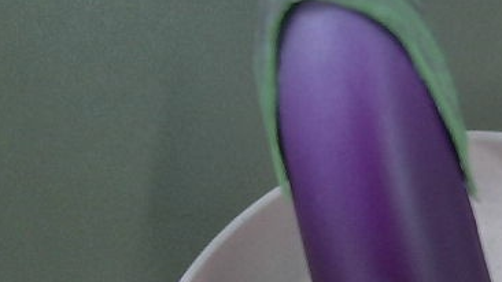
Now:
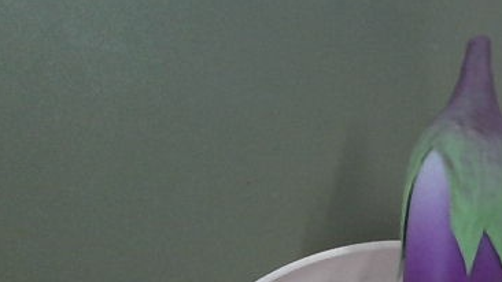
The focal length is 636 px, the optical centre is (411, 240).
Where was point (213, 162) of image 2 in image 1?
[228, 48]
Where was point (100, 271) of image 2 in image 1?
[100, 184]
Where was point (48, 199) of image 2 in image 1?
[37, 99]
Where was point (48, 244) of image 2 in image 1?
[39, 153]
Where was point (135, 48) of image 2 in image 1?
out of view
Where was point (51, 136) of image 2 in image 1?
[38, 23]
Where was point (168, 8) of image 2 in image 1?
out of view
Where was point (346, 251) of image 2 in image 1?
hidden
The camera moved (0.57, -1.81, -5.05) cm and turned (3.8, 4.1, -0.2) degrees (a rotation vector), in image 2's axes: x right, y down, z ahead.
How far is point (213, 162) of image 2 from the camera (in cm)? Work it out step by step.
Same point in image 1: (228, 48)
Lens distortion: small
With the camera's turn undone = (228, 48) rotated by (-3.8, -4.1, 0.2) degrees = (182, 89)
Disparity in y = 89 − 162 = -73 px
Pixels from centre = 89 − 240 = -151 px
Depth = (focal length × move down − pixels from centre × move ahead) / disparity = (636 × (-1.81) − (-151) × (-5.05)) / (-73) = (-1151.16 − 762.55) / (-73) = -1913.71 / (-73) = 26.2 cm
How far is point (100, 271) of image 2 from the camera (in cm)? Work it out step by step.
Same point in image 1: (100, 184)
Lens distortion: small
With the camera's turn undone = (100, 184) rotated by (-3.8, -4.1, 0.2) degrees = (43, 224)
Disparity in x = 43 − 100 = -57 px
Pixels from centre = 43 − 411 = -368 px
Depth = (focal length × move right − pixels from centre × move ahead) / disparity = (636 × 0.57 − (-368) × (-5.05)) / (-57) = (362.52 − 1858.4) / (-57) = -1495.88 / (-57) = 26.2 cm
